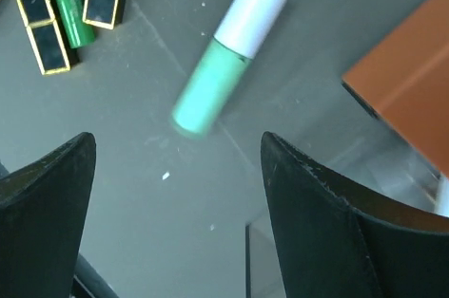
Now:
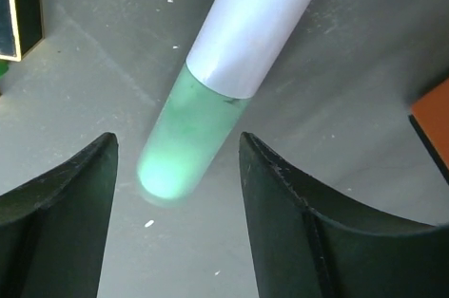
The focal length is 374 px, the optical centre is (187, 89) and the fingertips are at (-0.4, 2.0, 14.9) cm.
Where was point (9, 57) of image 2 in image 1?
[106, 25]
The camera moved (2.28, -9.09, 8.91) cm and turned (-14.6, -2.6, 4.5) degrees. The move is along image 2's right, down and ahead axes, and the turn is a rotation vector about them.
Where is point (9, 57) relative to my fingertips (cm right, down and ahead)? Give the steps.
In image 1: (106, 25)
Lens distortion: small
Without the rotation = (106, 25) rotated by (14.6, 2.6, -4.5) degrees = (109, -72)
Parallax in y = -72 − 57 = -129 px
Pixels from centre = -72 − 89 = -161 px
Depth = (focal length × move down − pixels from centre × move ahead) / parallax = (374 × (-9.09) − (-161) × 8.91) / (-129) = (-3399.66 − (-1434.51)) / (-129) = -1965.15 / (-129) = 15.2 cm
Right of the camera = (x − centre x) × depth / focal length = (9 − 187) × 15.2 / 374 = -7.2 cm
Down from the camera = (y − centre y) × depth / focal length = (57 − 89) × 15.2 / 374 = -1.3 cm
Offset = (right, down, depth) − fingertips = (-7.2, -1.3, 15.2) − (-0.4, 2.0, 14.9) = (-6.8, -3.3, 0.3) cm
Between the fingers? no
